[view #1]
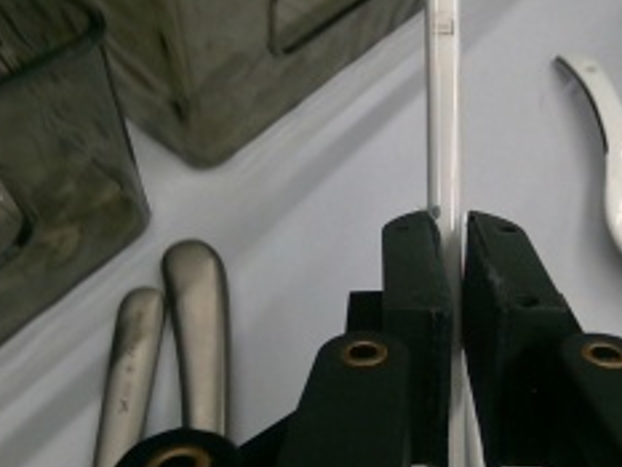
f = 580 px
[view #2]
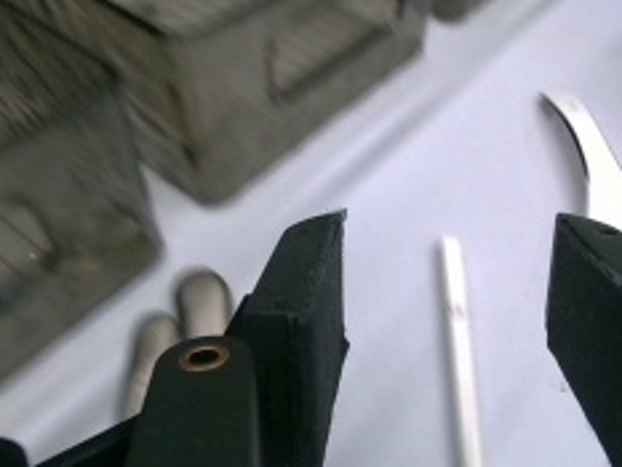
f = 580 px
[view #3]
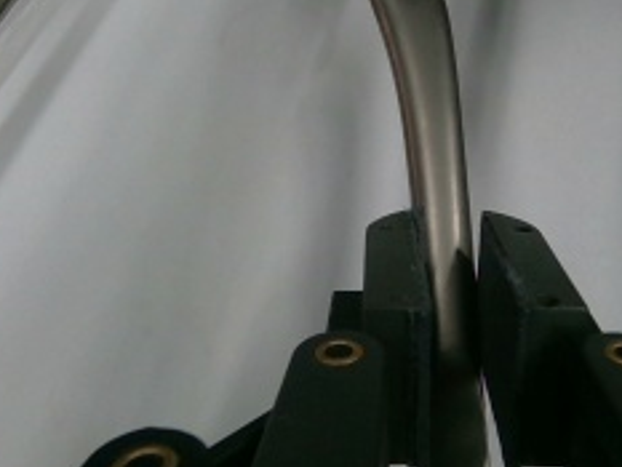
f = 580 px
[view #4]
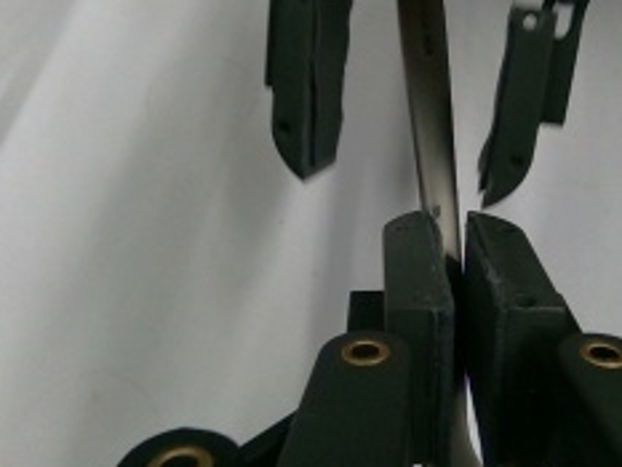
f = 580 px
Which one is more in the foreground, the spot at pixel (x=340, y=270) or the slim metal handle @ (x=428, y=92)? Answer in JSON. {"estimate": "slim metal handle @ (x=428, y=92)"}
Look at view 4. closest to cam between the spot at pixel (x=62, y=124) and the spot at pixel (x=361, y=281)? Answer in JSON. {"estimate": "spot at pixel (x=361, y=281)"}
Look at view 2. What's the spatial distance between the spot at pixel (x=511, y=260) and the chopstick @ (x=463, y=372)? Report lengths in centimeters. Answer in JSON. {"estimate_cm": 5.3}
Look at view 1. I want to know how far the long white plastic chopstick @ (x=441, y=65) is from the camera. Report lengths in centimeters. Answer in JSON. {"estimate_cm": 10.0}
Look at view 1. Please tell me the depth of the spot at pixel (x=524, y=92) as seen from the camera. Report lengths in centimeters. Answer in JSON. {"estimate_cm": 24.5}
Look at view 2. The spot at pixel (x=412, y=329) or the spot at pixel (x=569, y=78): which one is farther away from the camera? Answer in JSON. {"estimate": "spot at pixel (x=569, y=78)"}
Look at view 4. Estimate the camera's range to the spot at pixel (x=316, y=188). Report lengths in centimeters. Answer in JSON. {"estimate_cm": 19.7}
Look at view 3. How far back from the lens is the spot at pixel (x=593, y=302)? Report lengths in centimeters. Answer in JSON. {"estimate_cm": 15.9}
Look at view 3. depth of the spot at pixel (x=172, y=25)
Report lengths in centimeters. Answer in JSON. {"estimate_cm": 21.3}
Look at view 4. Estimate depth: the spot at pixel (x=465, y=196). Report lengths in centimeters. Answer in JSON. {"estimate_cm": 19.2}
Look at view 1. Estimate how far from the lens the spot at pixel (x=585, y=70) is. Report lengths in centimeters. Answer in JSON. {"estimate_cm": 24.3}
